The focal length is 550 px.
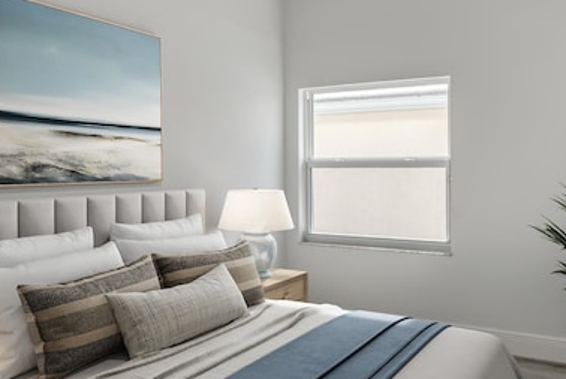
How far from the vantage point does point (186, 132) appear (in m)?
3.57

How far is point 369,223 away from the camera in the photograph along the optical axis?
4238 mm

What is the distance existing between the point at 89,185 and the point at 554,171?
276cm

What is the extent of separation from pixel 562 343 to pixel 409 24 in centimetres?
241

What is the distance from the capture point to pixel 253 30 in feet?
13.5

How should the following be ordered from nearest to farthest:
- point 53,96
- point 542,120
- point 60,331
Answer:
point 60,331
point 53,96
point 542,120

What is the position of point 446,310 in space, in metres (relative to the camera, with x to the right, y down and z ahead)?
(1.17, 0.86, 3.82)

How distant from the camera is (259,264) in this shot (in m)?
3.55

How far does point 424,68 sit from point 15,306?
2884 mm

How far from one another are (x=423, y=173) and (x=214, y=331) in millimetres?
2141

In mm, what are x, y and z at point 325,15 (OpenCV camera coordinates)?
(339, -1360, 4245)

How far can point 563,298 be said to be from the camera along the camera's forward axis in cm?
336

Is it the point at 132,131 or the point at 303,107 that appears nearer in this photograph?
the point at 132,131

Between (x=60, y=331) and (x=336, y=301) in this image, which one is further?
(x=336, y=301)

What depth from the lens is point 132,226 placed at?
297 cm

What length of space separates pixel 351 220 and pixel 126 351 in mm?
2362

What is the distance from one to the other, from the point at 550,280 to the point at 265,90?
2460 millimetres

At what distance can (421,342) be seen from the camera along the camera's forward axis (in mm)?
2273

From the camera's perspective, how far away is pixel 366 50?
406 centimetres

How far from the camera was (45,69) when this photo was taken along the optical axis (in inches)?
108

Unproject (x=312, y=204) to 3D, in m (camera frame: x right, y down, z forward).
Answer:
(0.25, 0.12, 4.52)

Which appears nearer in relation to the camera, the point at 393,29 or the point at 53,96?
the point at 53,96

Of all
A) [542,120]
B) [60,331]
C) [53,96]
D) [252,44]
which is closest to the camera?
[60,331]
